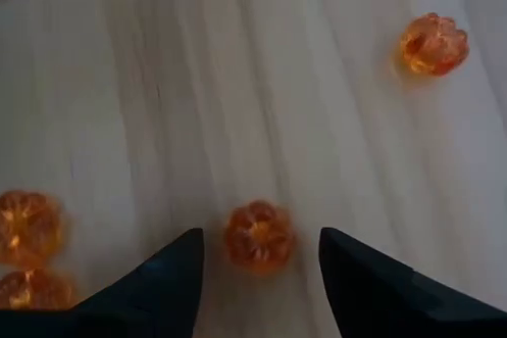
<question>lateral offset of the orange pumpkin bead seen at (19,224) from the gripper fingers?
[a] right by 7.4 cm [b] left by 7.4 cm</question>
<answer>b</answer>
